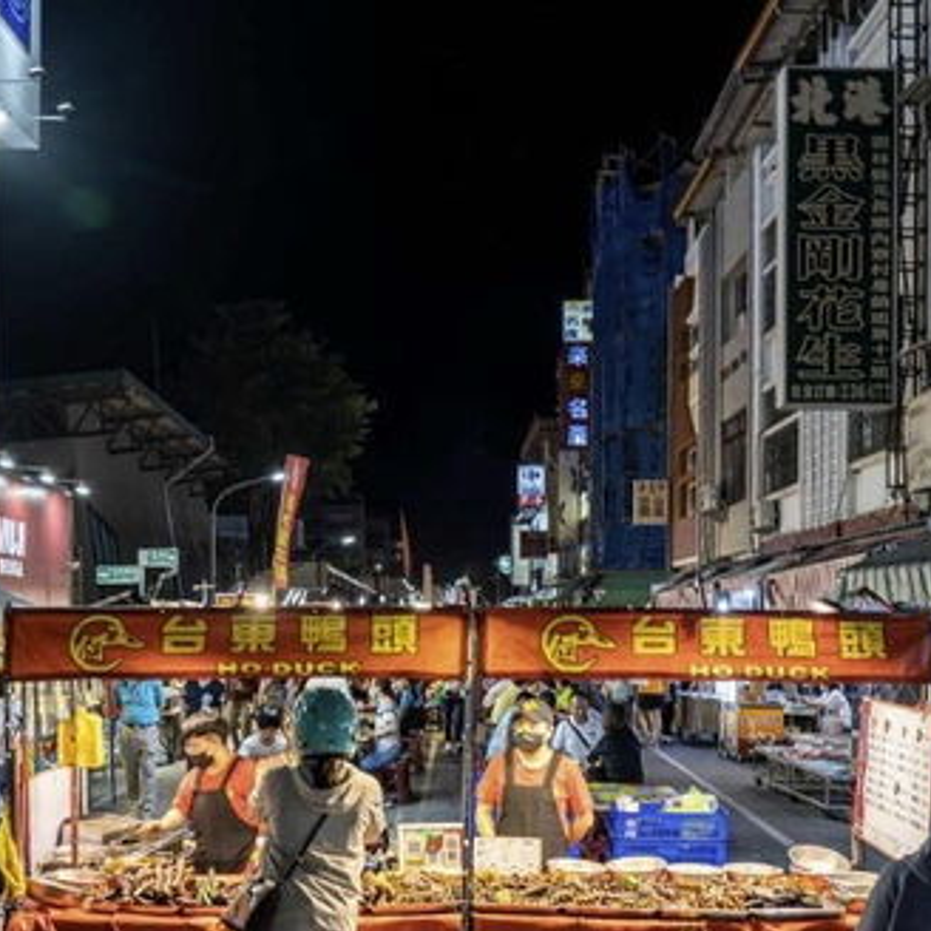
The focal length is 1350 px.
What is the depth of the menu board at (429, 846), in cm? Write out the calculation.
Opposite edges: (395, 846), (464, 846)
Actual size ≈ 40.6 cm
Apparent size = 464 − 395 = 69 px
Depth = focal length × actual size / apparent size = 1350 × 40.6 / 69 = 794.3 cm
